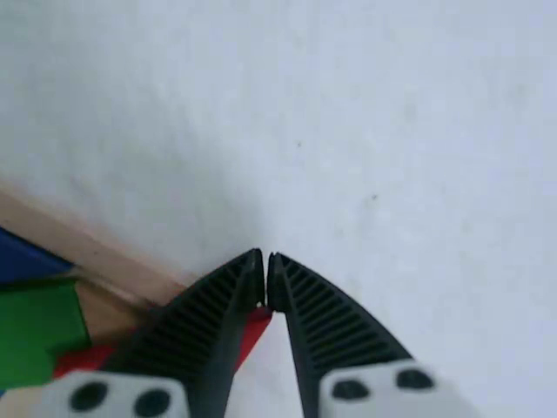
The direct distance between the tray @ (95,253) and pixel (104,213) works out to 1.4 centimeters.
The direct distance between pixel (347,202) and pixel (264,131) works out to 3.6 centimeters.
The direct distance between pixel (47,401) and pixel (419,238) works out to 11.2 centimeters.
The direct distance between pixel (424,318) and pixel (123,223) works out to 10.9 centimeters.
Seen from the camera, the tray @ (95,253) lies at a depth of 12.8 centimeters.
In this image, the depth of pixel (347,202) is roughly 12.9 centimeters.
